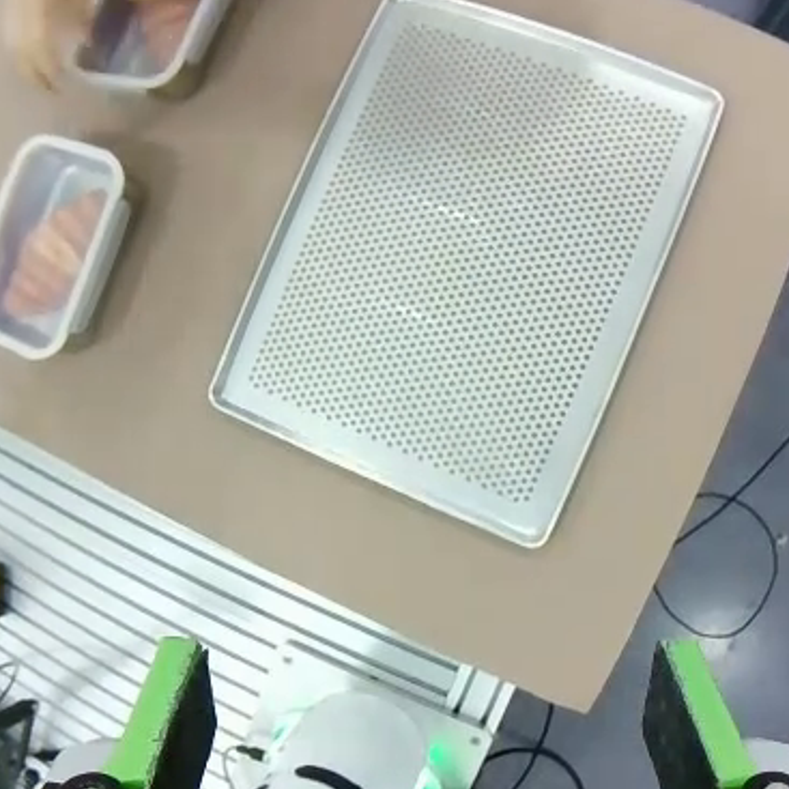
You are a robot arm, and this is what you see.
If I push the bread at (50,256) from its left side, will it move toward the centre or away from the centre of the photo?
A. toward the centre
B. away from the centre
A.
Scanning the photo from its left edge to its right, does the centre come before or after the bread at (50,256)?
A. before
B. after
B.
